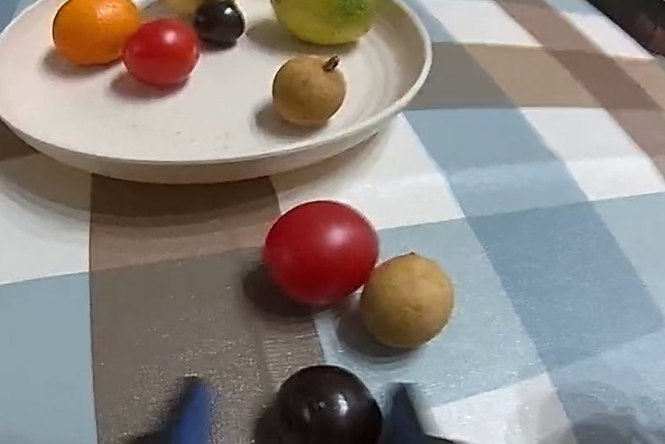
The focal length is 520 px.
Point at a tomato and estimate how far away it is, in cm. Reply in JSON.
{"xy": [322, 252], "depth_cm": 13.6}
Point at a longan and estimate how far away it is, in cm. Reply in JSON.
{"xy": [405, 299], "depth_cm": 13.0}
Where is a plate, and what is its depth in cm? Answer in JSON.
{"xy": [177, 129], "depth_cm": 19.4}
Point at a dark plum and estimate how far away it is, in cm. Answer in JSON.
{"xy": [328, 421], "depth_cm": 11.1}
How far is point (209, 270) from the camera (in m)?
0.158
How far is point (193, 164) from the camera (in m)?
0.148
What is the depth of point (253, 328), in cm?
14.7
